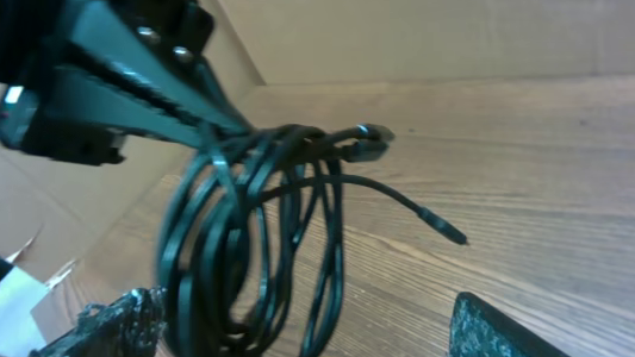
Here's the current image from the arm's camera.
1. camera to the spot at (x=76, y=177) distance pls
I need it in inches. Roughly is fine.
36 inches
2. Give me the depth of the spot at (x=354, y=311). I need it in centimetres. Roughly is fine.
50 centimetres
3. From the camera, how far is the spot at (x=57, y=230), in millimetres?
899 millimetres
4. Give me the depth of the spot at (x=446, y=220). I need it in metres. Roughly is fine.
0.53 metres
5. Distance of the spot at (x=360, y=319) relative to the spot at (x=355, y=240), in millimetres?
124 millimetres
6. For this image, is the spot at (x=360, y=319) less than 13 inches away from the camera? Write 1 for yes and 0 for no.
0
